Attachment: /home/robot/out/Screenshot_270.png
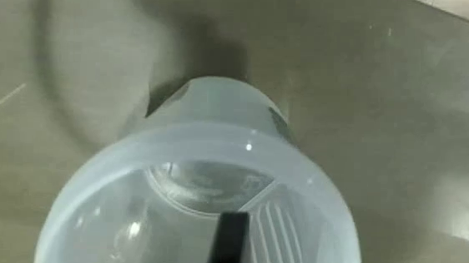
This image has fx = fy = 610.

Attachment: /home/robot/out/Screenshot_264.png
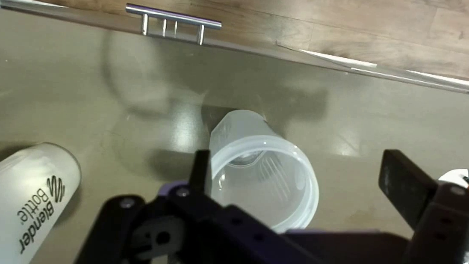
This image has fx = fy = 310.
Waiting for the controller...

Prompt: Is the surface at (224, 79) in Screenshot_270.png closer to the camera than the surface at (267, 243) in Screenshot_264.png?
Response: No

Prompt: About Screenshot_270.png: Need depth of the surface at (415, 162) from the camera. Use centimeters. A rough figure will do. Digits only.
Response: 30

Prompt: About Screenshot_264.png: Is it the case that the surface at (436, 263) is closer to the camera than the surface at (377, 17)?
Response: Yes

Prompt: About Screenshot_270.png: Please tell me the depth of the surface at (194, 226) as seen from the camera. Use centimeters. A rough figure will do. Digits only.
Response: 30

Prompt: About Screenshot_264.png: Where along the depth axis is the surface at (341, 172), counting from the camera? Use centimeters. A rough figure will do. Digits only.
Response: 40

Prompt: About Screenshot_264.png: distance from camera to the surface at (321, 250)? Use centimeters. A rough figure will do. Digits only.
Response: 9

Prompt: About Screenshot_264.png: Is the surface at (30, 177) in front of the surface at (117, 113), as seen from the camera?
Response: Yes

